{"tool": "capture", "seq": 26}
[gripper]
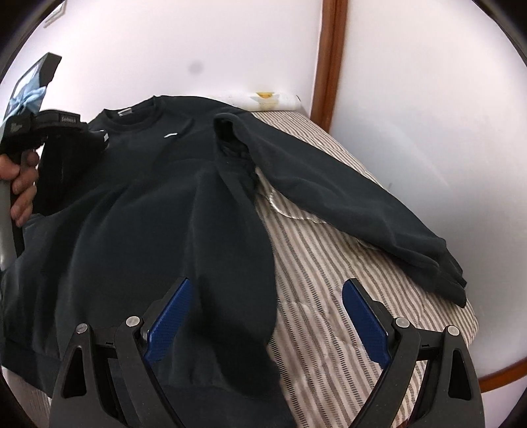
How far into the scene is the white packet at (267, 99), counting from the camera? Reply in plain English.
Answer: Roughly 18.1 inches.
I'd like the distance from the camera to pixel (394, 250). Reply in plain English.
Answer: Around 7.4 inches.
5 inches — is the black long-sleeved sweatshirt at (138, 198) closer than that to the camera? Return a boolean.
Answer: False
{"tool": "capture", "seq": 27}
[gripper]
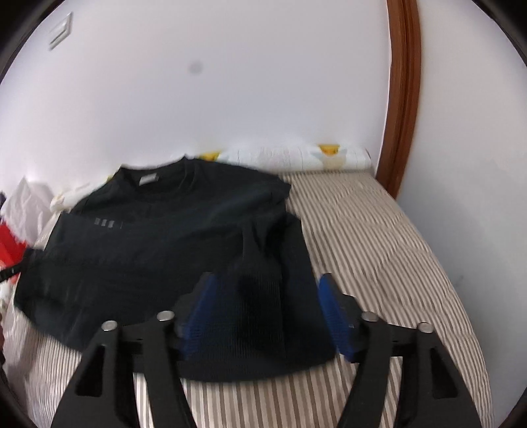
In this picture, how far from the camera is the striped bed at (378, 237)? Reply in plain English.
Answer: Roughly 10.2 inches.
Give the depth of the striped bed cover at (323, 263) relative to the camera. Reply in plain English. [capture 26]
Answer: That's 7.6 inches.
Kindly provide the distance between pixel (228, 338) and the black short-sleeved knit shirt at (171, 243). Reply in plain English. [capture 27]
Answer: Estimated: 6.1 inches.
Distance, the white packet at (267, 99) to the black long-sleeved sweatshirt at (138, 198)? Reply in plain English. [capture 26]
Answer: About 16.4 inches apart.
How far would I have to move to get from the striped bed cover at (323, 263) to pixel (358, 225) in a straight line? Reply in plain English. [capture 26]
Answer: Estimated: 2.3 inches.
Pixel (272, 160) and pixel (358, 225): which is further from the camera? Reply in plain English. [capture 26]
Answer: The farther one is pixel (272, 160).
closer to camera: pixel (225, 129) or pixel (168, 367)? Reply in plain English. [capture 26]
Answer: The closer one is pixel (168, 367).
